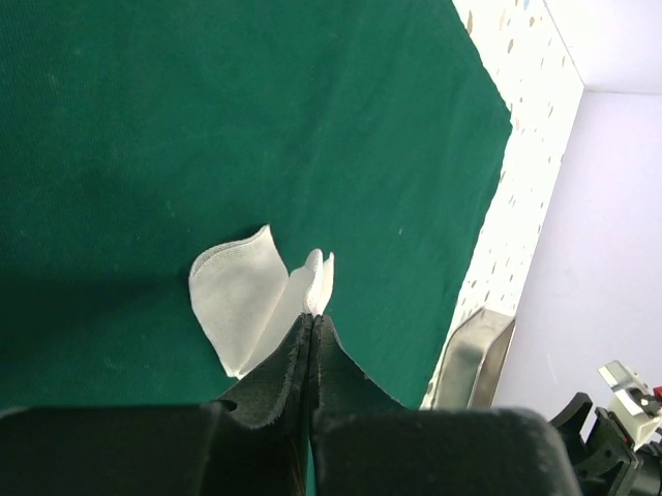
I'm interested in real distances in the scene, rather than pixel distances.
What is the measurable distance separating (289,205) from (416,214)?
5.39 inches

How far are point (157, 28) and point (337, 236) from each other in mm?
133

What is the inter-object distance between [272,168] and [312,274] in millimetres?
50

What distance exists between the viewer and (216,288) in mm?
166

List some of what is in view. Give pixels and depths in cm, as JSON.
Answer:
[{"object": "limp white gauze square", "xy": [239, 298], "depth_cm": 17.7}]

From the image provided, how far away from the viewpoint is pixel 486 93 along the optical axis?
336 millimetres

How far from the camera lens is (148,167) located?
13.0cm

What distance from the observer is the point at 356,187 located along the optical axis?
0.743 ft

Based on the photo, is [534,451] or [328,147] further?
[328,147]

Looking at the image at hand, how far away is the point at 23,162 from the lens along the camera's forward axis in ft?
0.338

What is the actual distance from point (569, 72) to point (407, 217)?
18.74 inches

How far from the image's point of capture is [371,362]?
31.4 cm

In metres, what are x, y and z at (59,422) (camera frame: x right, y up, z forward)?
(-0.023, -0.014, 0.032)

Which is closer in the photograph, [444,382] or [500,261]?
[444,382]

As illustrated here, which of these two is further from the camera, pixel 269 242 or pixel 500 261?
pixel 500 261

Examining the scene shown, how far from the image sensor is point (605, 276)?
75.2cm

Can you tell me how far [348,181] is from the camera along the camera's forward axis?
0.716ft

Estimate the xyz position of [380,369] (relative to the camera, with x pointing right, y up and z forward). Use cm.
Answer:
(3.5, -9.7, 33.1)
